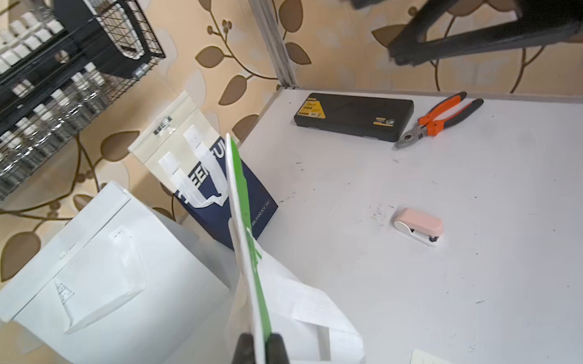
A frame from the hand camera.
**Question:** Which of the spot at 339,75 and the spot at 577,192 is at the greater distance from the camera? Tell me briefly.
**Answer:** the spot at 339,75

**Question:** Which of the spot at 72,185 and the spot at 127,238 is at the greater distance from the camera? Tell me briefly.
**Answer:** the spot at 72,185

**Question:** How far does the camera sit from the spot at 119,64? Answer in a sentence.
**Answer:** I'd say 36.4cm.

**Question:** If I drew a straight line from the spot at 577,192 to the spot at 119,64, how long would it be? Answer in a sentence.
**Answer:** It comes to 63.7cm.

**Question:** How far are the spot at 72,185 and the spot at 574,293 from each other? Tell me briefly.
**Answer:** approx 74.1cm

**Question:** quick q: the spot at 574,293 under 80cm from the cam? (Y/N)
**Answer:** Y

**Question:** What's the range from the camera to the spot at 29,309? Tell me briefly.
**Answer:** Estimated at 34.8cm.

